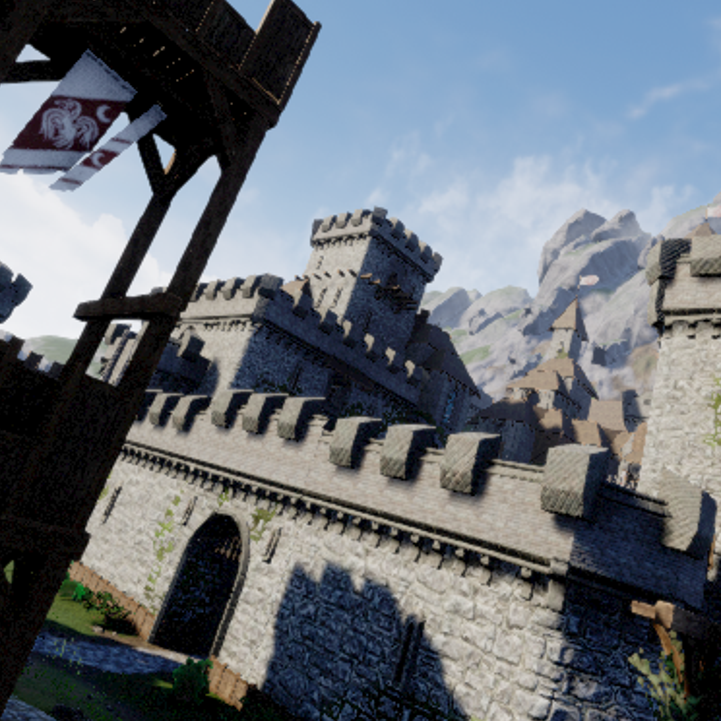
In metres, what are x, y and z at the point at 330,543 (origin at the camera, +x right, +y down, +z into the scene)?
(-1.15, 7.14, 25.41)

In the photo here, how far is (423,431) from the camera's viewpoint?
77.7ft

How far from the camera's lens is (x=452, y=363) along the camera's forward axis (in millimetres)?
66200

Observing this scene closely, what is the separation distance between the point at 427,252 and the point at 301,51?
58110 millimetres

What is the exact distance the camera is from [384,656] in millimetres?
21644

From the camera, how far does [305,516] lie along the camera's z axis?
27037mm

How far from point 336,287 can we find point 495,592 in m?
48.2

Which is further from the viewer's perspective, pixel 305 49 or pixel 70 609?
pixel 70 609

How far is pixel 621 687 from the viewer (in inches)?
698

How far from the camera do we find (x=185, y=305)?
34.5 ft

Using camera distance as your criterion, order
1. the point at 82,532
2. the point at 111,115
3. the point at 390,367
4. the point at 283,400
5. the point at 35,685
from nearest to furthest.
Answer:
the point at 82,532 < the point at 111,115 < the point at 35,685 < the point at 283,400 < the point at 390,367

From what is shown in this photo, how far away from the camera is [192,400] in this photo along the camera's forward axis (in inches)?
1412

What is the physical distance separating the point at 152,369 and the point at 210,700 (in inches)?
779

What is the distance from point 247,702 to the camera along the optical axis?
73.8 ft

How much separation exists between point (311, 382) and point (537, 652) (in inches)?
1429

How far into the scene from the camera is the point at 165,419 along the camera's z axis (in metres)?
38.0

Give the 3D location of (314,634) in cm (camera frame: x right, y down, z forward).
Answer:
(-165, 1006, 2412)

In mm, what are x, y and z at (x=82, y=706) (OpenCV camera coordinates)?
(-7546, 9320, 18166)

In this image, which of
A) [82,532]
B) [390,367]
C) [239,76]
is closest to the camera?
[82,532]

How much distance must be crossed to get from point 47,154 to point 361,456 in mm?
16933

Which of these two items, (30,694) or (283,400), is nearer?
(30,694)

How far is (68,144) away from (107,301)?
3.06 m

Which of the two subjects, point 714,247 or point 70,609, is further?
point 70,609
